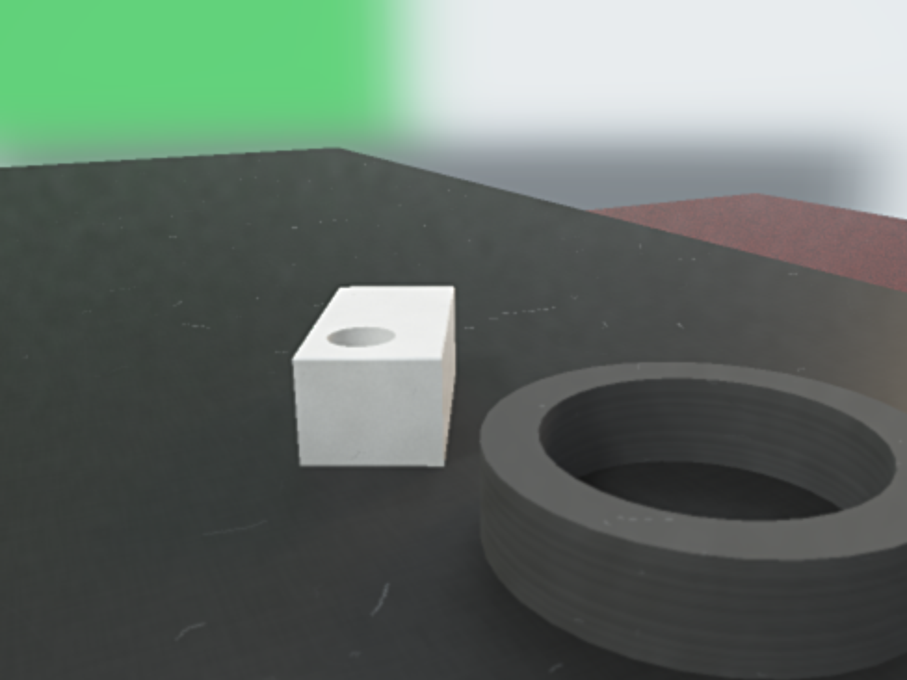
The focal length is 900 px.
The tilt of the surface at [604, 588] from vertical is 0 degrees.
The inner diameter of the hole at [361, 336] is 0.02 m.
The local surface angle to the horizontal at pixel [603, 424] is 90 degrees.
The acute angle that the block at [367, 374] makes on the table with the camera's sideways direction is 87 degrees.
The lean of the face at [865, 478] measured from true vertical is 0 degrees.
